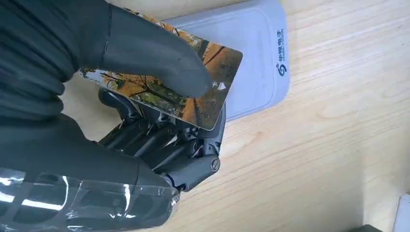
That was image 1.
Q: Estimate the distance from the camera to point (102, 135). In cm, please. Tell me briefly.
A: Roughly 18.1 centimeters.
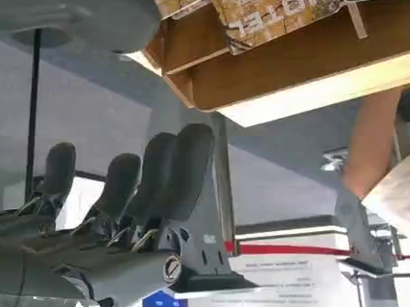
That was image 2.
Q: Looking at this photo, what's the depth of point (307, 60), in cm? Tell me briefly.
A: Approximately 20.8 centimeters.
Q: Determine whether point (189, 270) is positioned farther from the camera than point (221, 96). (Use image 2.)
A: yep
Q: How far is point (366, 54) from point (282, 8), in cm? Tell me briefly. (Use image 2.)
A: Best guess: 4.5 centimeters.
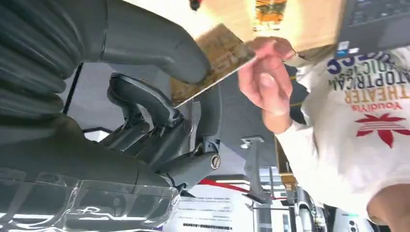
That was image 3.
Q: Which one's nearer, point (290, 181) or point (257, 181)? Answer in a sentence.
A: That would be point (290, 181).
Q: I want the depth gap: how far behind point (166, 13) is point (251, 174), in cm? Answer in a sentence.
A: Point (251, 174) is 234.5 centimeters farther back.
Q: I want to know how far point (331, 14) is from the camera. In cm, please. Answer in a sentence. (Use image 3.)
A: It's about 37.6 centimeters away.
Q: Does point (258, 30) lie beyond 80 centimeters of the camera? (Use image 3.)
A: nope
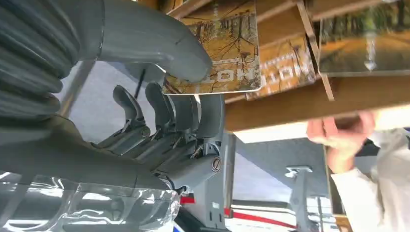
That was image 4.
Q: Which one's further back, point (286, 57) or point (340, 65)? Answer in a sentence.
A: Point (286, 57) is further away.
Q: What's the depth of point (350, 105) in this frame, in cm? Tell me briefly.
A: 13.6 centimeters from the camera.
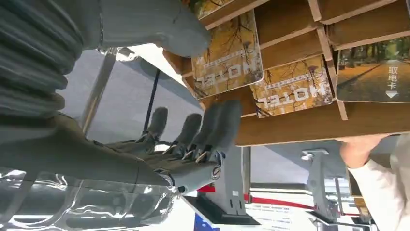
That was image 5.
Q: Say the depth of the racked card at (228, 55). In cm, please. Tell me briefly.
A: Estimated at 13.8 centimeters.
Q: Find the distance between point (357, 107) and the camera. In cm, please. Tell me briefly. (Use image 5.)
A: Approximately 14.7 centimeters.
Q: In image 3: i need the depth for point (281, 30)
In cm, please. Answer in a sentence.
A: That's 41.4 centimeters.
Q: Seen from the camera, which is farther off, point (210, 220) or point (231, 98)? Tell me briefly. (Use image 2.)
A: Point (210, 220), by depth.
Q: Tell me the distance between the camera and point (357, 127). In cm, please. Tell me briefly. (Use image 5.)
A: About 14.2 centimeters.
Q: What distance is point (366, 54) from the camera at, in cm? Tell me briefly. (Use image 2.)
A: Roughly 19.5 centimeters from the viewpoint.
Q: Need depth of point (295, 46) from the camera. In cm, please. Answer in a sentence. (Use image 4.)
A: That's 13.6 centimeters.
